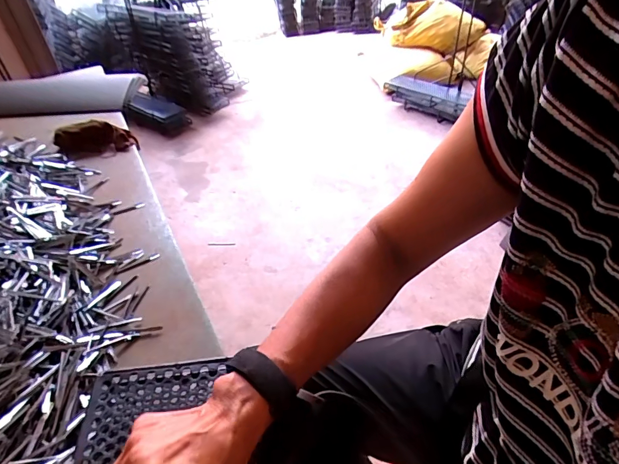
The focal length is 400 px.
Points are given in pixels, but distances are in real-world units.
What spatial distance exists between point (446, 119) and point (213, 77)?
1187 mm

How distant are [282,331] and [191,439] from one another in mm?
107

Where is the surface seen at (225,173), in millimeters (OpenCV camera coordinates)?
(-362, -253, 1719)

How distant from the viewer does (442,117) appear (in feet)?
6.525

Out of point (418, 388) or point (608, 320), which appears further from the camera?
point (418, 388)

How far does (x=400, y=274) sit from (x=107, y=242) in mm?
492

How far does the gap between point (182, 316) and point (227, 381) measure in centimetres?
25.1

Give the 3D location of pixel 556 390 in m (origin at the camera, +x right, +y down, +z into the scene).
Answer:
(0.168, 0.108, 0.278)

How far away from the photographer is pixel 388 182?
1695 millimetres

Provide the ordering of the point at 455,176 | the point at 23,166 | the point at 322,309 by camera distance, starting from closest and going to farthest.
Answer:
1. the point at 455,176
2. the point at 322,309
3. the point at 23,166

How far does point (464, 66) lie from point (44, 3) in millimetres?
2119

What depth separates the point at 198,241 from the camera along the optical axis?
145.1 centimetres

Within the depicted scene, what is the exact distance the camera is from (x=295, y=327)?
340 mm

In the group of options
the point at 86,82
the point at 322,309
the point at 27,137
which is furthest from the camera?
the point at 86,82

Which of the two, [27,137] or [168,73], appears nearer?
[27,137]

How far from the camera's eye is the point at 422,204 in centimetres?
32.8

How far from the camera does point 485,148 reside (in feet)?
0.913

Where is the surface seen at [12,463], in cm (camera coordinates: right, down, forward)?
(-28.3, 22.1, 37.5)

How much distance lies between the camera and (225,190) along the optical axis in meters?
1.652

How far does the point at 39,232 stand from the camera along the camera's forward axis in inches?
24.73

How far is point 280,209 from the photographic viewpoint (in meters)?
1.605

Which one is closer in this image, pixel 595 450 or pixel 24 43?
pixel 595 450

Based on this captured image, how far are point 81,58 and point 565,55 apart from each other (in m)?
2.399
